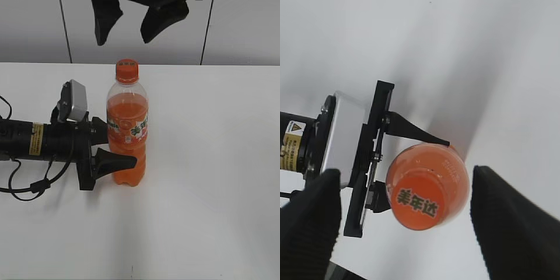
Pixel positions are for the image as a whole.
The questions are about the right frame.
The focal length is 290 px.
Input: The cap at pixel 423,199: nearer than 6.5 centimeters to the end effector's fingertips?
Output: yes
